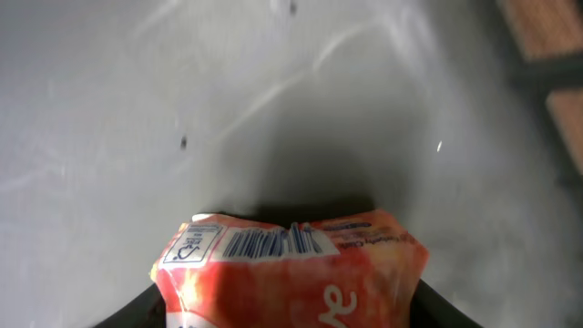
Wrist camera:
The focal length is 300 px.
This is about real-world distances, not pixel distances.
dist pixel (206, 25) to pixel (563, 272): 0.139 m
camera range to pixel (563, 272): 0.099 m
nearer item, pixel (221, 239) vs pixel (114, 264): pixel (221, 239)
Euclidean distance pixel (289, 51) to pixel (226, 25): 0.019 m
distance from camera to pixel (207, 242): 0.072 m
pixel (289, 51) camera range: 0.087 m
